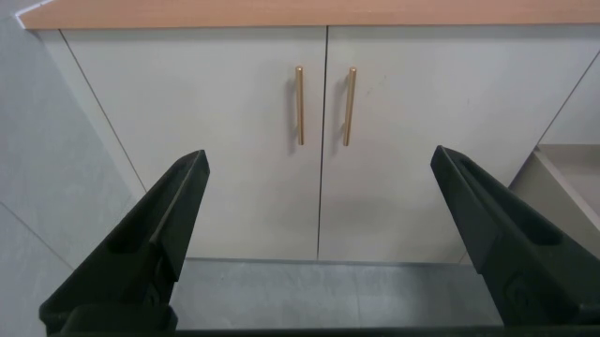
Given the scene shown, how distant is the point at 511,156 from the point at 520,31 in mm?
245

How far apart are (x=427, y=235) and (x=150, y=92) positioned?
2.245 ft

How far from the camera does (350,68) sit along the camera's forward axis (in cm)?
42.6

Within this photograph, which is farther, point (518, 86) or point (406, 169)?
point (406, 169)

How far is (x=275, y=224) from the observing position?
745 millimetres

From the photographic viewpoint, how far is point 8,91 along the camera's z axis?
0.407 meters

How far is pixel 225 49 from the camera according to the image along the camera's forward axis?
44.0 centimetres

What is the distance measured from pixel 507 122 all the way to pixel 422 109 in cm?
15.1

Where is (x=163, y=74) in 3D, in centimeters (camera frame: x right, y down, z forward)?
(-21.1, -15.4, 47.4)

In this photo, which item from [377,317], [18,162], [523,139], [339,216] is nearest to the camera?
[18,162]

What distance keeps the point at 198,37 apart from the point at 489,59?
420 mm

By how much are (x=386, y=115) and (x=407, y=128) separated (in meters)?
0.049

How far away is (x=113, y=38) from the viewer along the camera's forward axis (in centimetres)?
43.7

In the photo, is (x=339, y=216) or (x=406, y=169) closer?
(x=406, y=169)

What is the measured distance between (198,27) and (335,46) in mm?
191

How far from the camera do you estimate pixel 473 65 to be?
1.439 ft

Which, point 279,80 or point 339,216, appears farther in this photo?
point 339,216

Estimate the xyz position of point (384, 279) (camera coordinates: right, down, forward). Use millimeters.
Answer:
(265, 328, 925)

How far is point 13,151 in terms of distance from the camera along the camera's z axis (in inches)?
16.31

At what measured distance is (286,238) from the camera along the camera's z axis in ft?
2.583

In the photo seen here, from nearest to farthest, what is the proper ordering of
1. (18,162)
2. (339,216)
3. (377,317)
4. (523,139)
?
(18,162) < (523,139) < (339,216) < (377,317)

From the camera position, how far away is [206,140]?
1.853ft

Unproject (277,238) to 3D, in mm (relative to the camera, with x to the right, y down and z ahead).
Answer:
(-55, 171, 788)
